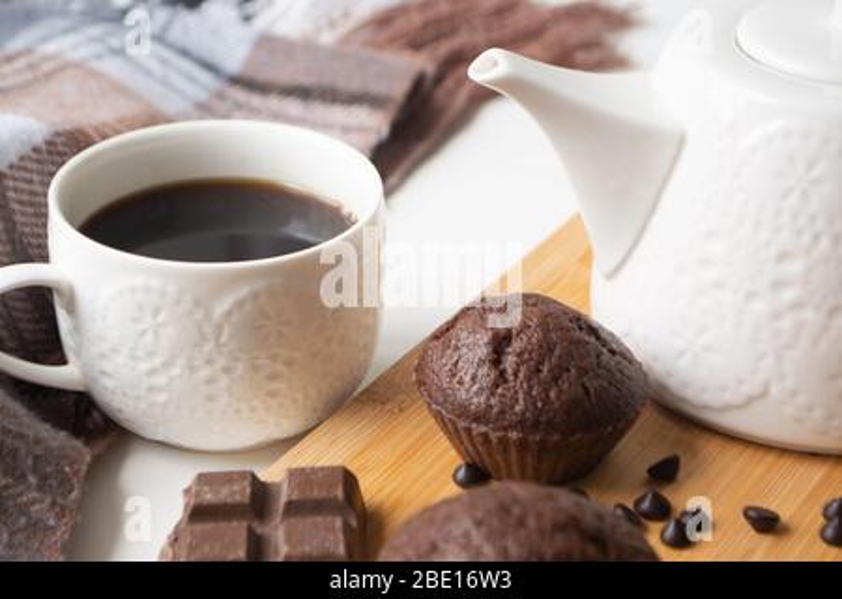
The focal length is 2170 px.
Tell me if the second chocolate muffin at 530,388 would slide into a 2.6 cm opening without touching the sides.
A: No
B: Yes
A
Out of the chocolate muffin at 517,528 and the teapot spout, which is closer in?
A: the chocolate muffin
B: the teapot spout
A
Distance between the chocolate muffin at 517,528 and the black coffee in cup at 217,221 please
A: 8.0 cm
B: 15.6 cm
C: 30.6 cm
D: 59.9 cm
B
